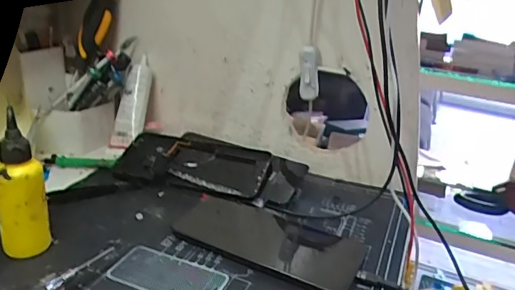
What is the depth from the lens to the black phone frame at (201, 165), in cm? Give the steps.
Opposite edges: (123, 152), (269, 175)
True size across the line of sight ≈ 16.2 cm
Size in the image = √((269 - 123)² + (175 - 152)²) = 148 px
Focal length ≈ 460 px
Depth = focal length × true size / size in the image = 460 × 16.2 / 148 = 50.4 cm
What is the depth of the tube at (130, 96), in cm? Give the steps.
Opposite edges: (146, 54), (122, 148)
True size across the line of sight ≈ 11.6 cm
Size in the image = √((146 - 122)² + (148 - 54)²) = 97 px
Depth = focal length × true size / size in the image = 460 × 11.6 / 97 = 55.0 cm
